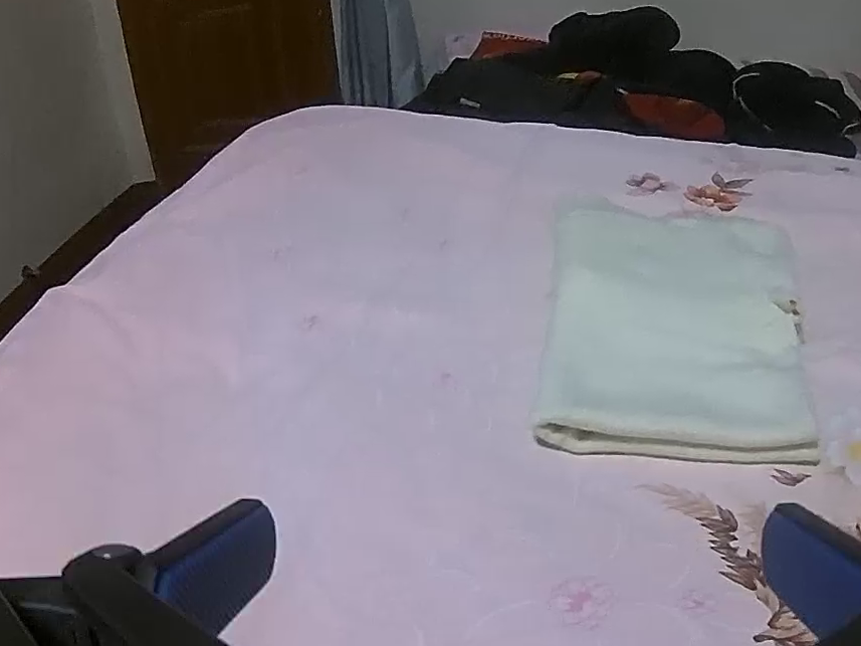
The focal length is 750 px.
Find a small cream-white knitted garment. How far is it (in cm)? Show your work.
Location: (676, 334)
Endpoints: (547, 324), (802, 341)
Size in the image = sqrt((802 - 547)**2 + (341 - 324)**2) = 256 px
Physical size ~ 17.8 cm
Distance from the camera = focal length * physical size / size in the image = 750 * 17.8 / 256 = 52.1 cm
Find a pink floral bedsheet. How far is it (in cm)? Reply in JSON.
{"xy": [340, 293], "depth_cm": 58.6}
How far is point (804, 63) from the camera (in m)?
2.02
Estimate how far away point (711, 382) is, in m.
0.47
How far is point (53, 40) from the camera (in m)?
2.01
